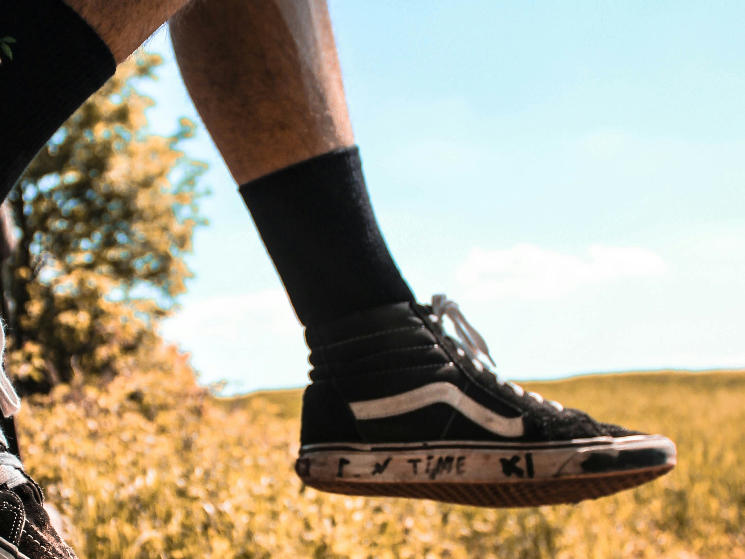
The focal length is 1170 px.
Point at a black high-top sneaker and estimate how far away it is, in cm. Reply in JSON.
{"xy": [451, 420], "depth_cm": 97.8}
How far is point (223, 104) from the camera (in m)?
0.956
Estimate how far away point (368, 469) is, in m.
0.967
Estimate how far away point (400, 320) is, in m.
0.983
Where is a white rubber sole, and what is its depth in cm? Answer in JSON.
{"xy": [488, 471], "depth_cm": 97.2}
